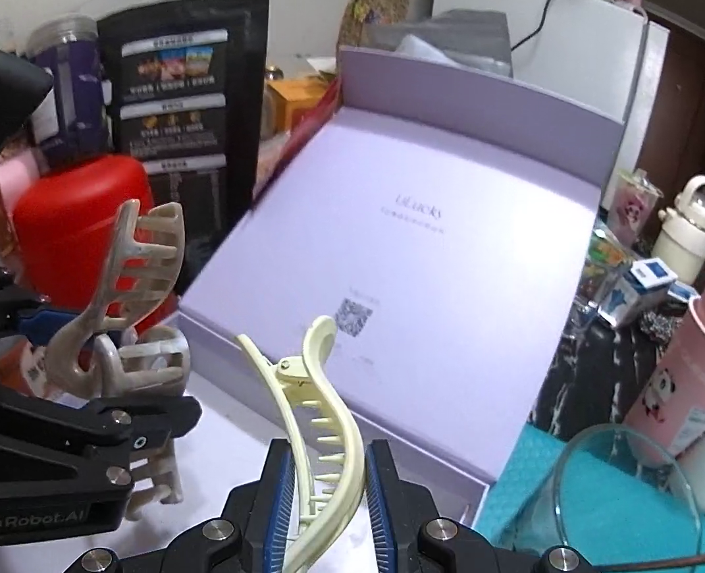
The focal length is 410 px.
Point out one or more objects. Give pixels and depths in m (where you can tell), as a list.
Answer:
- box lid (404, 211): 0.261 m
- pale yellow hair clip (318, 421)
- glass cup (615, 514)

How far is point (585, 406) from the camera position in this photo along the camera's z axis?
1.009 feet

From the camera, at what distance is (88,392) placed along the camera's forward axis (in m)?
0.141

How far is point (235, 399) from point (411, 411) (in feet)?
0.422

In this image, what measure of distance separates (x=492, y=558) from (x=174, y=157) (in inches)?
12.59

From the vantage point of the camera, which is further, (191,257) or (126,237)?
(191,257)

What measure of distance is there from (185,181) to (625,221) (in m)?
0.641

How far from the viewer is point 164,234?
0.137m

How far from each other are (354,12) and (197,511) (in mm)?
543

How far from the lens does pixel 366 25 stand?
1.532ft

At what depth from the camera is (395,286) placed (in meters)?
0.234

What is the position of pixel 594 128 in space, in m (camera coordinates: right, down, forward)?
(0.167, -0.115, 0.230)

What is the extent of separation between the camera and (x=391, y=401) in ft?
0.661

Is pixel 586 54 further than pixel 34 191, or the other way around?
pixel 586 54

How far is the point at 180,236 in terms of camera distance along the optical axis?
5.57 inches

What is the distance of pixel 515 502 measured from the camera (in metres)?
0.216

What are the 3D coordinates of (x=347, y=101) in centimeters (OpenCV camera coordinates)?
(-0.2, -16.3, 32.9)

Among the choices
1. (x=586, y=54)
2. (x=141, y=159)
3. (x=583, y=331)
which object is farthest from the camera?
(x=586, y=54)
